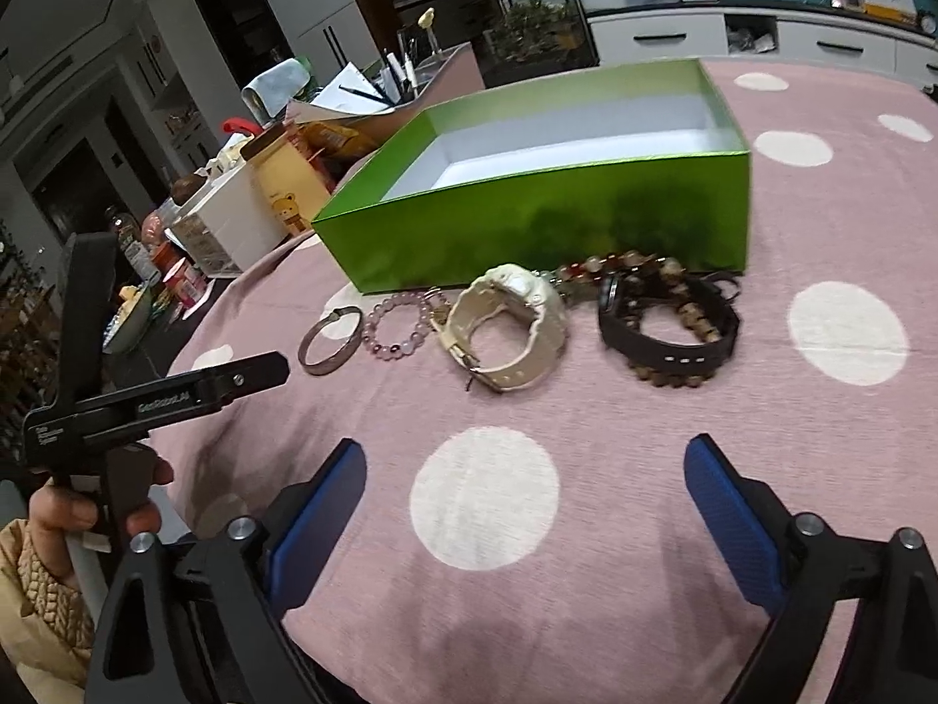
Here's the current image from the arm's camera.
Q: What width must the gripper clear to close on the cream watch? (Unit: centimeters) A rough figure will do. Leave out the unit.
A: 6
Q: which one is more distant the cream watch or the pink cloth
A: cream watch
